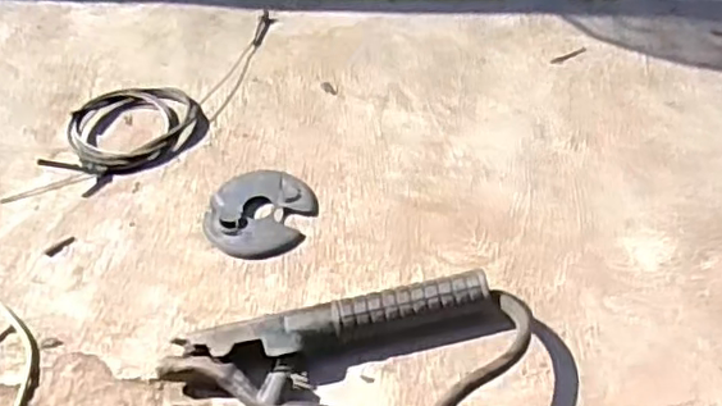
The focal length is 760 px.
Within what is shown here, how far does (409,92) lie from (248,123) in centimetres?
18.8

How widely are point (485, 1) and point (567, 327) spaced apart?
50.6 cm

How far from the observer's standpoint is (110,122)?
86.0cm

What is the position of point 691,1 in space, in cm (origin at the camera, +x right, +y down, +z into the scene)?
(41.3, -25.1, 94.1)

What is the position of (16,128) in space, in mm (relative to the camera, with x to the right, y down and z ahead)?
(-397, -85, 871)

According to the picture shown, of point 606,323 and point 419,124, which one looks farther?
point 419,124

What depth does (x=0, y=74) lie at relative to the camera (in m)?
0.935

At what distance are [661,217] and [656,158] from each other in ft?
0.260

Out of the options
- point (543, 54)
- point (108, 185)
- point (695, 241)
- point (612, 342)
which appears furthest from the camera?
point (543, 54)

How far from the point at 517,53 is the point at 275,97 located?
11.63 inches

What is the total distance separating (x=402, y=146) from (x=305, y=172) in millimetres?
109

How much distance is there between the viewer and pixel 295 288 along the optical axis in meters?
0.701

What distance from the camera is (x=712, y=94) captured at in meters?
0.835

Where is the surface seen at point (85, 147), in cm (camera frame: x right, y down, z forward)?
(-30.3, -6.1, 83.4)

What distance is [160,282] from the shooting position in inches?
28.19

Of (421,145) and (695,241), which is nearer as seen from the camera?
(695,241)

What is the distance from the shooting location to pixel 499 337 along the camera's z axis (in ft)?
2.089

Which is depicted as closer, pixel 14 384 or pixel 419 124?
pixel 14 384

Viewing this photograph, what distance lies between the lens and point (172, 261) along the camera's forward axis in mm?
732

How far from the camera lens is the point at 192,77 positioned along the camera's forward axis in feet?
2.993

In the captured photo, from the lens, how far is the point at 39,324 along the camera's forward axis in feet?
2.263

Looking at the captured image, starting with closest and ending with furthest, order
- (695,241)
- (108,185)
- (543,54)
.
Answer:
(695,241)
(108,185)
(543,54)

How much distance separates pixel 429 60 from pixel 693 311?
1.397 feet
